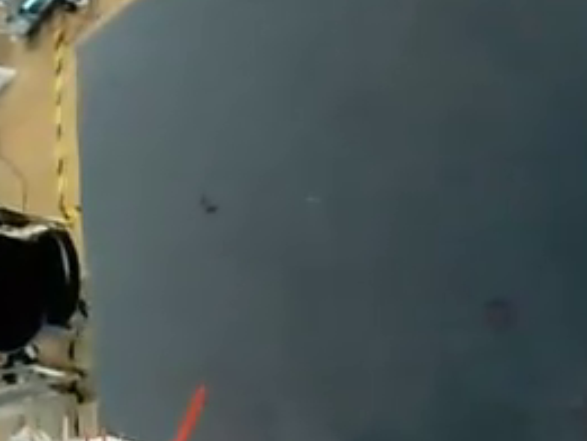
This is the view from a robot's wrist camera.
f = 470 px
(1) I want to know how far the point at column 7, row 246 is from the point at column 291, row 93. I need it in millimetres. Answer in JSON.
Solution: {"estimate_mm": 1296}
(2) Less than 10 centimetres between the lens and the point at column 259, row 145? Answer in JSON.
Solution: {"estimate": false}
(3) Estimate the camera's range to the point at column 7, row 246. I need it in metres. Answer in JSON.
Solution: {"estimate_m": 1.29}
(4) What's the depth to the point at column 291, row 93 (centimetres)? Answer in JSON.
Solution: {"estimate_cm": 34}
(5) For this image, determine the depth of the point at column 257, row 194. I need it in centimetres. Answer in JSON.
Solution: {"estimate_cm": 35}
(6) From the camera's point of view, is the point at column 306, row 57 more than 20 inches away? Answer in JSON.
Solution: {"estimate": false}
